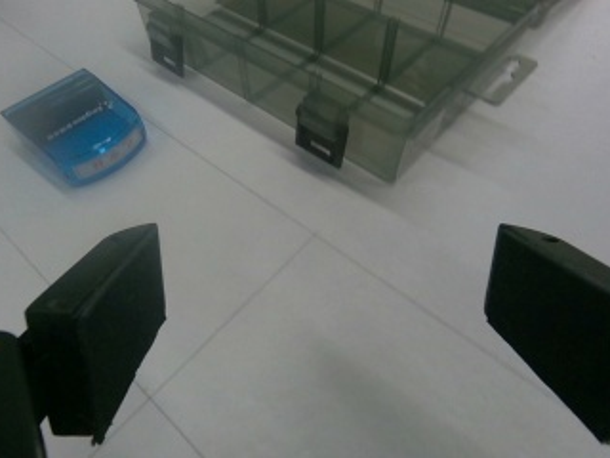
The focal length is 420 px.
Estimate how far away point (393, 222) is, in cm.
19.0
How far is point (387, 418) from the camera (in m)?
0.144
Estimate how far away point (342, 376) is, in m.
0.152
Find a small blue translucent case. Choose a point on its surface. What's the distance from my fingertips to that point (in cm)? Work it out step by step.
Where the fingertips would meet: pixel (317, 260), depth ≈ 11.2 cm
Small blue translucent case: pixel (73, 119), depth ≈ 20.5 cm
Forward = object depth - fingertip depth = 20.5 - 11.2 = 9.3 cm
Right of the fingertips ≈ -11.4 cm
Down from the fingertips ≈ -6.3 cm
Distance = sqrt(forward^2 + right^2 + down^2) = sqrt(9.3^2 + (-11.4)^2 + (-6.3)^2) = 16.0 cm
